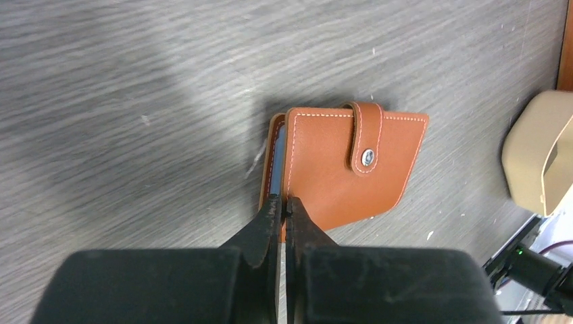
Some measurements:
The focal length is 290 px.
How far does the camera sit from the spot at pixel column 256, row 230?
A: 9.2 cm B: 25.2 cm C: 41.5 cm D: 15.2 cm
A

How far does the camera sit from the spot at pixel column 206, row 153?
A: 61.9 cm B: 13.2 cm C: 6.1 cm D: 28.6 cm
B

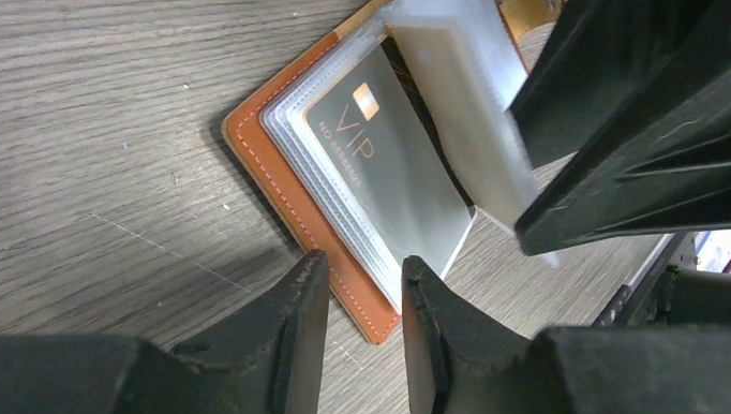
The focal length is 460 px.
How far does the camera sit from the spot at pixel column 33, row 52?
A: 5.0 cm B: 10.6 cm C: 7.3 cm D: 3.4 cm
B

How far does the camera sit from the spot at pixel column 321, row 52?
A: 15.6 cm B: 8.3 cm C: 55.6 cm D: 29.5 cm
A

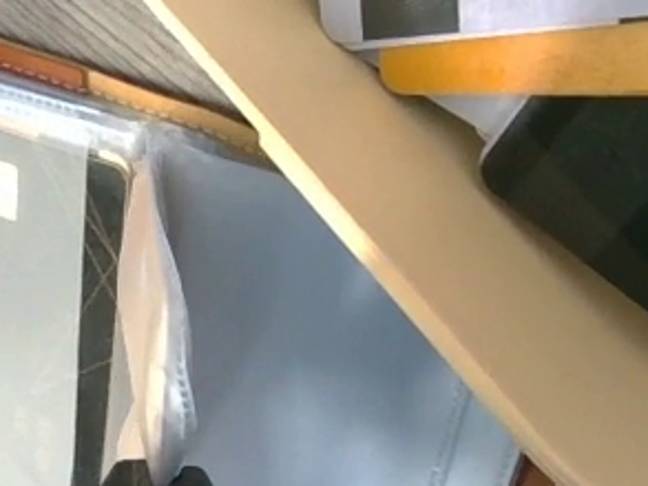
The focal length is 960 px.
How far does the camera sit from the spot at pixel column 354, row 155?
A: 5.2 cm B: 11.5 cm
B

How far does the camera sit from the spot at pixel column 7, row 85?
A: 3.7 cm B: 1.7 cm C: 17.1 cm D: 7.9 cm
C

